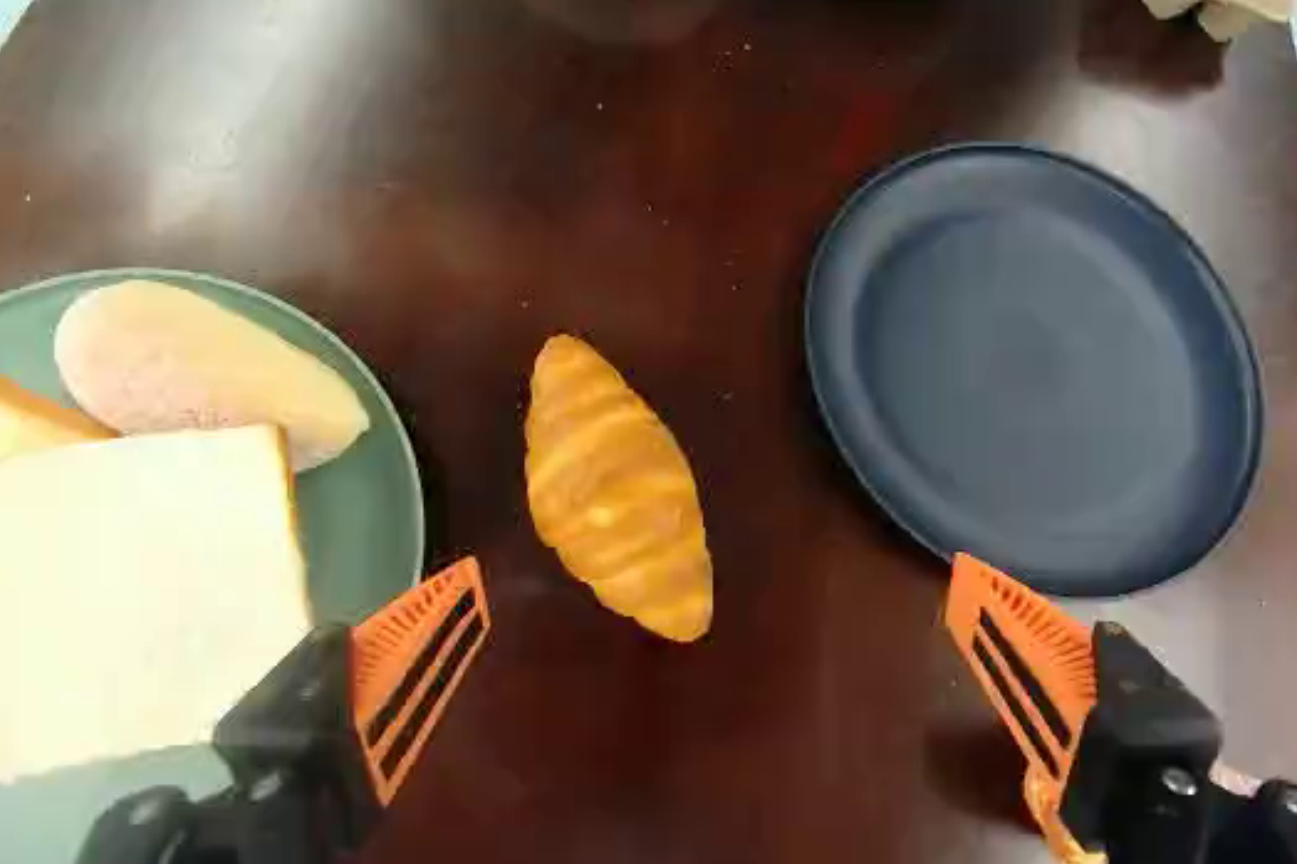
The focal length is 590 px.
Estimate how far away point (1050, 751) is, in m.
0.125
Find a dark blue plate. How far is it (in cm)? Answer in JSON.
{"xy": [1033, 365], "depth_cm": 32.1}
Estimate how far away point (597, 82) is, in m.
0.335
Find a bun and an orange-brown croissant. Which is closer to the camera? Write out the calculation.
Bun: at (206, 370), depth ≈ 20.8 cm
Orange-brown croissant: at (615, 488), depth ≈ 23.2 cm
Depths: 20.8 < 23.2
Answer: bun
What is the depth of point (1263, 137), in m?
0.395
